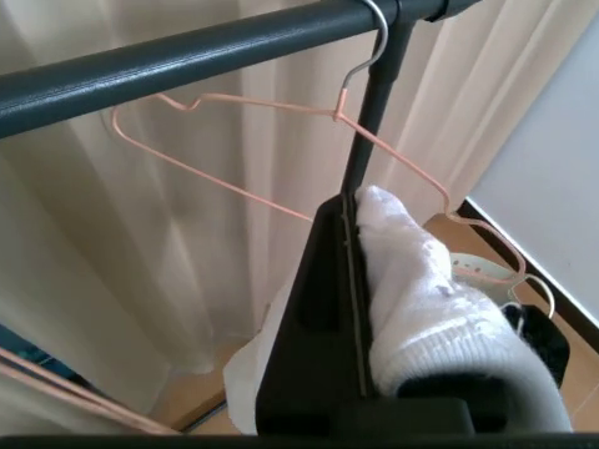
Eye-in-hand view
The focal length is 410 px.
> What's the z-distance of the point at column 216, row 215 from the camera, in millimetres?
726 millimetres.
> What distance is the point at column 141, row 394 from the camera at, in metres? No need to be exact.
1.06 metres.
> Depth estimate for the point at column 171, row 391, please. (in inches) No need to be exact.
48 inches.
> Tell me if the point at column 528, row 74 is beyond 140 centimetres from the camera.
No.
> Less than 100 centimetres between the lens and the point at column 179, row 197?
Yes.
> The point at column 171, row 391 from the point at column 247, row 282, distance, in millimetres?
520 millimetres.
